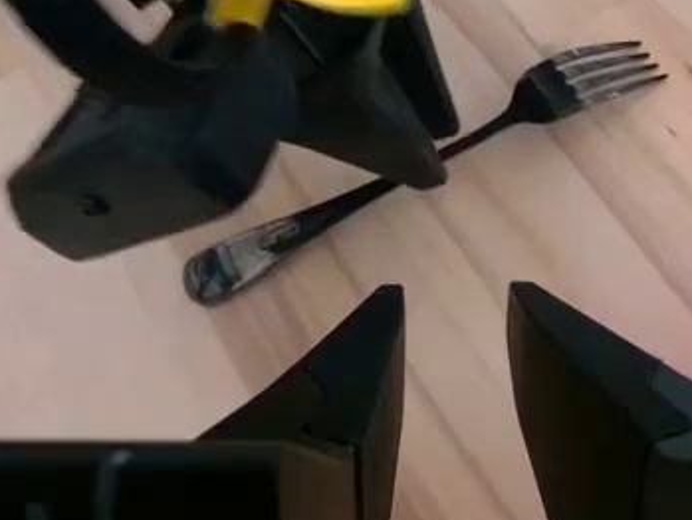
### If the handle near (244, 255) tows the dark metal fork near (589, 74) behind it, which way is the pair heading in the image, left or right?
left

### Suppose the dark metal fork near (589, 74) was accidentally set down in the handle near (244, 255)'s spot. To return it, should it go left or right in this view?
right

